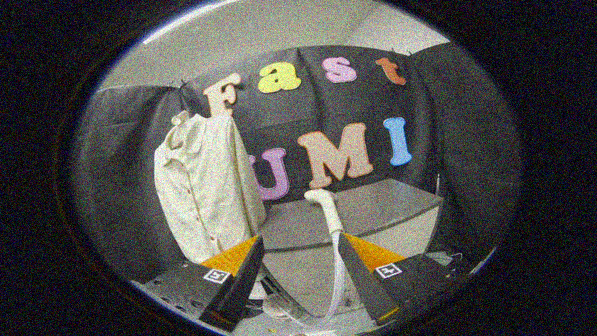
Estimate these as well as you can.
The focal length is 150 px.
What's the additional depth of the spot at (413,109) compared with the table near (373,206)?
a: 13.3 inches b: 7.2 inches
b: 7.2 inches

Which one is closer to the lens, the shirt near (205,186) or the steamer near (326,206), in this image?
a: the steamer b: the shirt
b: the shirt

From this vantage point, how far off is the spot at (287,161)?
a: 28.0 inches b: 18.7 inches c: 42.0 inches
a: 28.0 inches

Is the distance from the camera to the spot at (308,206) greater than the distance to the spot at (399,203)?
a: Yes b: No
a: Yes

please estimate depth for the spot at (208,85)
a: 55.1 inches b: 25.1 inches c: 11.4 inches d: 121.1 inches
b: 25.1 inches

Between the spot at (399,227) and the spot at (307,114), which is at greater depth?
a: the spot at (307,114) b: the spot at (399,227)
a: the spot at (307,114)

